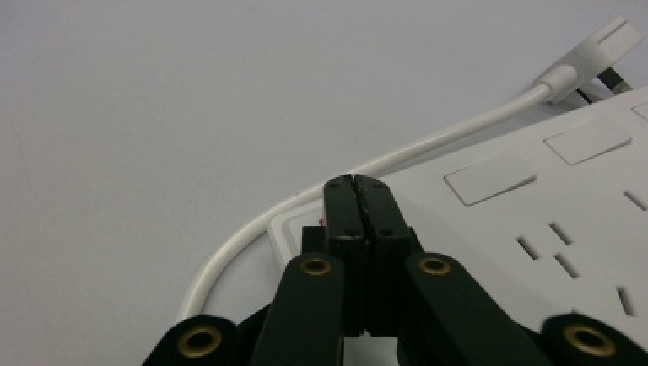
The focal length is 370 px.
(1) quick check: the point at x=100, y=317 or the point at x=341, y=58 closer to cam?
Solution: The point at x=100, y=317
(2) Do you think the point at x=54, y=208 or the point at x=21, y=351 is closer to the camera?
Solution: The point at x=21, y=351
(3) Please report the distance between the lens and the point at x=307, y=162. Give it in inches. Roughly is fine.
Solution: 6 inches
